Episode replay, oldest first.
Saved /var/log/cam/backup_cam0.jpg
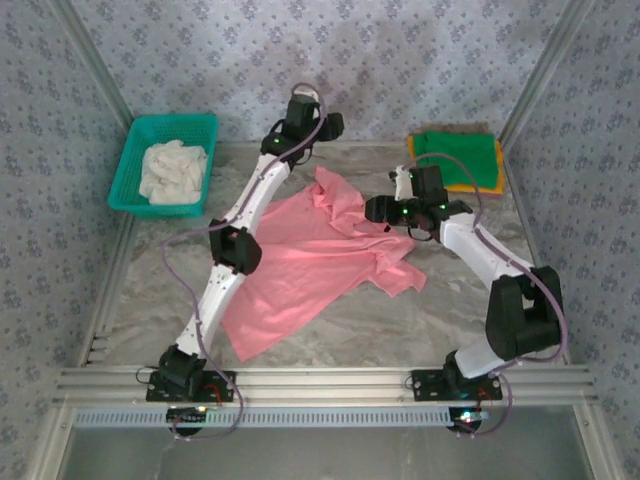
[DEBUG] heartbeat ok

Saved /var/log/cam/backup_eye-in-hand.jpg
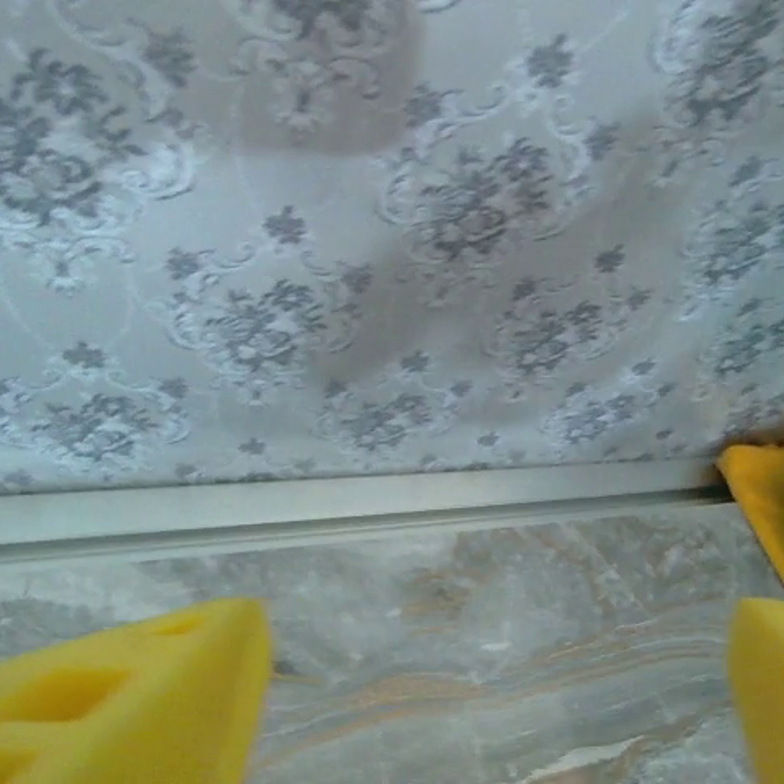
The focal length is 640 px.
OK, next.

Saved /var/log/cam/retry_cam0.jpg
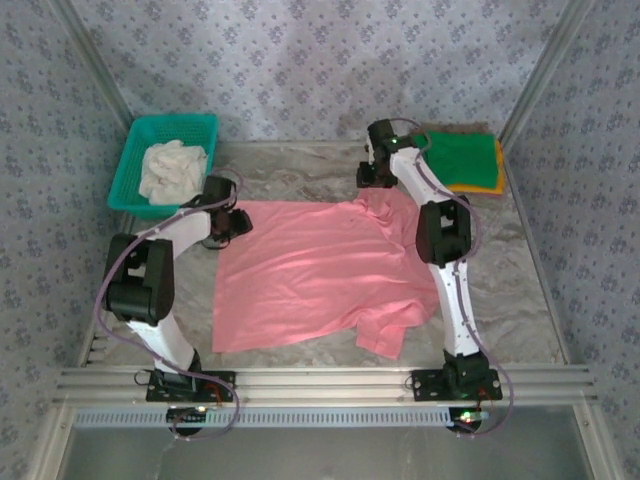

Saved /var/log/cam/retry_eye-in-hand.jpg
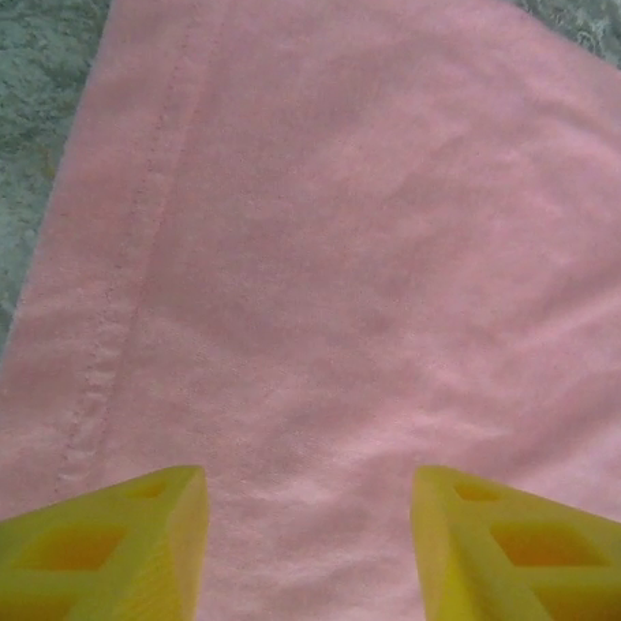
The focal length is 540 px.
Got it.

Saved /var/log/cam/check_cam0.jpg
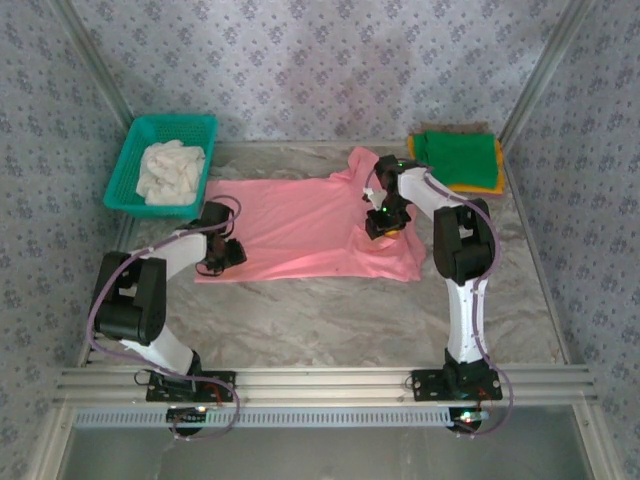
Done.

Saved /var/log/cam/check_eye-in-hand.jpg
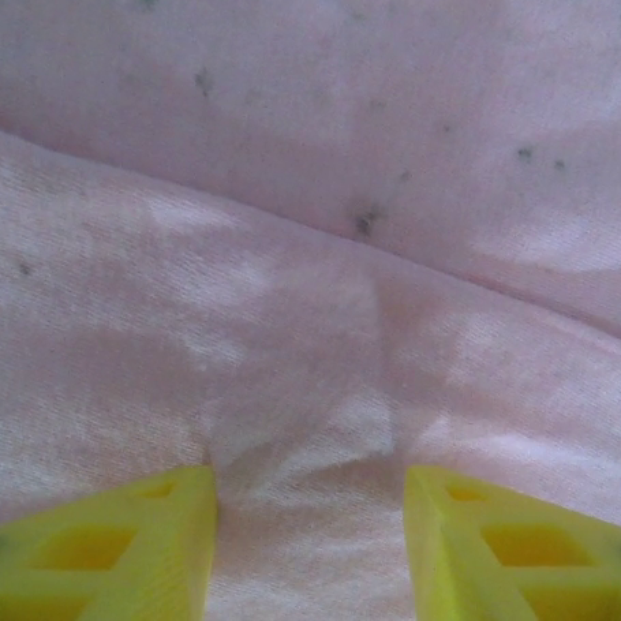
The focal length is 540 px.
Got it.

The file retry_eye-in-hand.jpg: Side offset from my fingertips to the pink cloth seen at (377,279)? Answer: Right by 0.7in
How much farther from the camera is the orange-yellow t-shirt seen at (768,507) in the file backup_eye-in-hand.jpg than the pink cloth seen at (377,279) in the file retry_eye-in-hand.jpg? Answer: 9.7in
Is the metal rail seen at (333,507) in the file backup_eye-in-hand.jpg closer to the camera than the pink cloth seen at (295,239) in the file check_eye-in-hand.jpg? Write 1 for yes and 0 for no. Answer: 0
